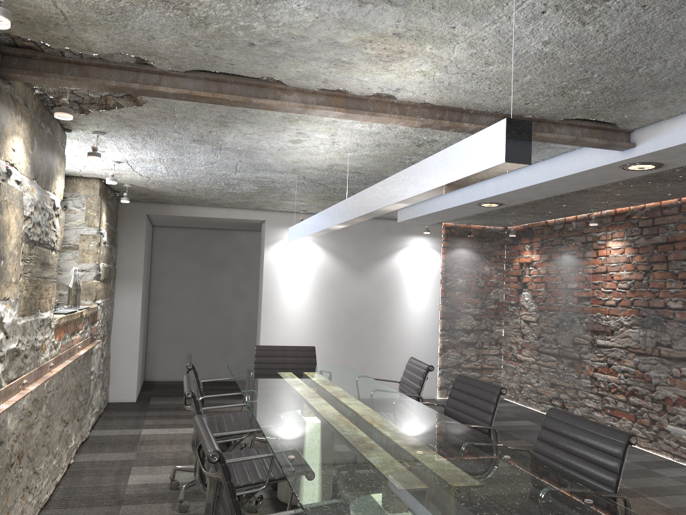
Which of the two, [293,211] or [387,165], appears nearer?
[387,165]

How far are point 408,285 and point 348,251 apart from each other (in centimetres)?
86

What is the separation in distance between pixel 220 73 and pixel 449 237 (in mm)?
4975

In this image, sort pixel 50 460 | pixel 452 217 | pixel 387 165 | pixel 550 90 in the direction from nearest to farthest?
1. pixel 550 90
2. pixel 50 460
3. pixel 387 165
4. pixel 452 217

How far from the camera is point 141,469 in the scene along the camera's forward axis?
408 cm

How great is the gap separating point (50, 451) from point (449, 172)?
294 centimetres

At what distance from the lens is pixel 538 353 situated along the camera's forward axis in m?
5.22

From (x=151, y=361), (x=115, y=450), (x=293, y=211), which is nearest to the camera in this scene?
(x=115, y=450)

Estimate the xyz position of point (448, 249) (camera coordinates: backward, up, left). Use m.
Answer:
(-7.12, 0.09, -1.26)

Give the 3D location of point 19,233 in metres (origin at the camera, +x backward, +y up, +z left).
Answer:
(-2.59, 0.10, 1.41)

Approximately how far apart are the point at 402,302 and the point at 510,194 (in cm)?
313

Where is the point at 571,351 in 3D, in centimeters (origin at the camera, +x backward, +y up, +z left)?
(-479, -76, -184)

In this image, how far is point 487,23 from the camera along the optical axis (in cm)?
187

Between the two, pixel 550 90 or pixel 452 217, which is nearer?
pixel 550 90

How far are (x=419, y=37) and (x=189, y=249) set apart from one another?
6319 millimetres

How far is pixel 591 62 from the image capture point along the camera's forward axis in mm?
2153

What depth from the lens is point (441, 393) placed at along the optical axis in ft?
23.3

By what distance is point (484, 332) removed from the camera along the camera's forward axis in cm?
618

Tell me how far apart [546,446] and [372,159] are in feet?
7.09

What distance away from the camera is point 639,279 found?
13.5 ft

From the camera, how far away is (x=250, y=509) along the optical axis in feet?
11.1

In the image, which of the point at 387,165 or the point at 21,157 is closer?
the point at 21,157

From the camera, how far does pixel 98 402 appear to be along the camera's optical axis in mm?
5365
